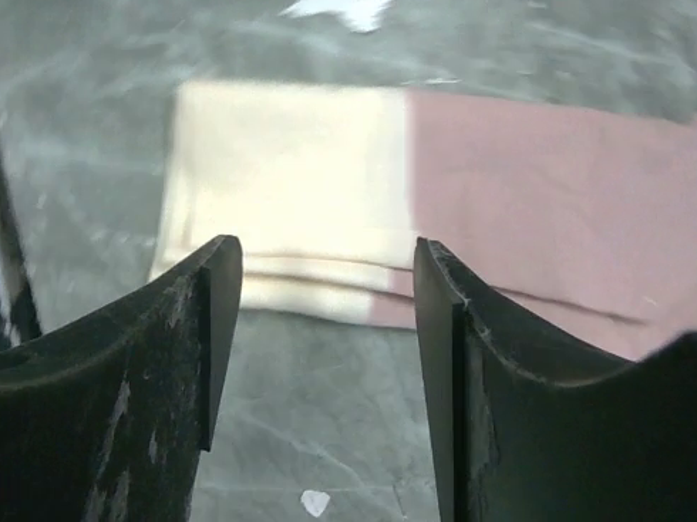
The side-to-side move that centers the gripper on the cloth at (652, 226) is 124 millimeters to the right.
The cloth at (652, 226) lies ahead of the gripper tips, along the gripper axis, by 60 millimeters.
